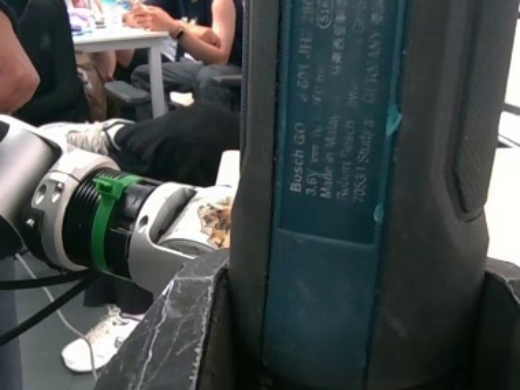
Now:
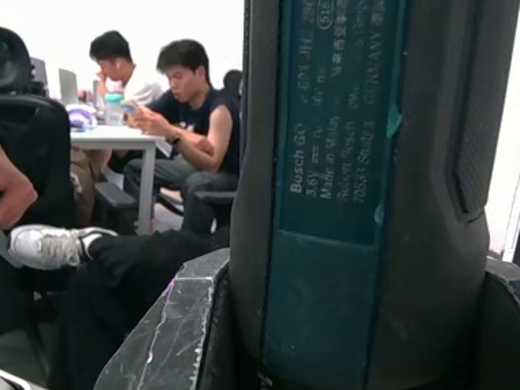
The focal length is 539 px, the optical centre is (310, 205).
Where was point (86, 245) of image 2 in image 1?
[112, 135]
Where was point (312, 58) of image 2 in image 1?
moved
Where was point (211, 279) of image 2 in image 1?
on the gripper
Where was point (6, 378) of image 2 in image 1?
[47, 144]
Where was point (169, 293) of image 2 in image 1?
on the gripper
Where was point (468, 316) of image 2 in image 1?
on the gripper
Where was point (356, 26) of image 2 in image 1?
moved
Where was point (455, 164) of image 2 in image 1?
on the gripper
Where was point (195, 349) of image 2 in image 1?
on the gripper
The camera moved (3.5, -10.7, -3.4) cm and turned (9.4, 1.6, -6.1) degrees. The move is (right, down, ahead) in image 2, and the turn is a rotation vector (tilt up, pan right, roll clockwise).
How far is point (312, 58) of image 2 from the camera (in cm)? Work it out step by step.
Same point in image 1: it moved, so can't triangulate
Estimated depth ≈ 6.2 cm
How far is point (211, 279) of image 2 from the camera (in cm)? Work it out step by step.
Same point in image 1: it moves with the camera, so can't triangulate
Estimated depth ≈ 7.8 cm
